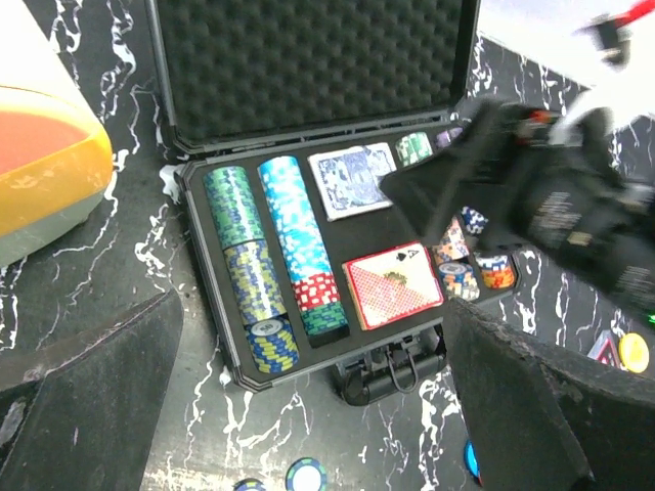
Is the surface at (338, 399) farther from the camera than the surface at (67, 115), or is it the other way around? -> The surface at (338, 399)
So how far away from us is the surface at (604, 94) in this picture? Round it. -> 24cm
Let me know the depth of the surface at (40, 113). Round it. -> 20cm
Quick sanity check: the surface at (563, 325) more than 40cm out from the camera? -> Yes
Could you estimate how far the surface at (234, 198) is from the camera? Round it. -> 38cm
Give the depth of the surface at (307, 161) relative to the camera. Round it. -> 43cm
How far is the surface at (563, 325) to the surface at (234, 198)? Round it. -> 45cm
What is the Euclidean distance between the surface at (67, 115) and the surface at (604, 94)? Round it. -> 28cm
